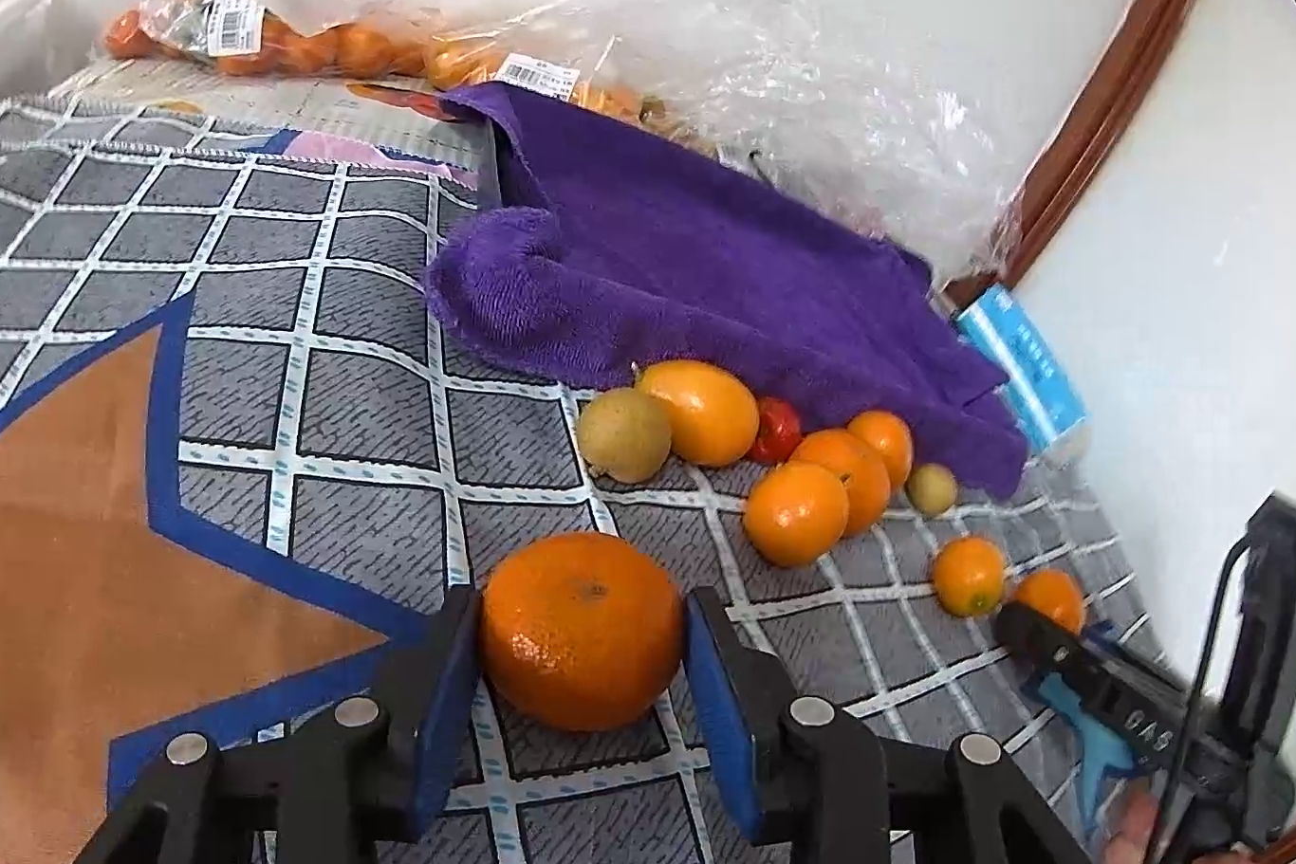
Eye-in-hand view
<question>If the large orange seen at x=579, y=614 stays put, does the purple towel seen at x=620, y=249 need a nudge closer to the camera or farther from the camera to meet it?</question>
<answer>closer</answer>
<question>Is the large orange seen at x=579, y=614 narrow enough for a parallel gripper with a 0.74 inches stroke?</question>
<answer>no</answer>
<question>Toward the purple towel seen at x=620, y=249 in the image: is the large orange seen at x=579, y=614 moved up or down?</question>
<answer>up</answer>
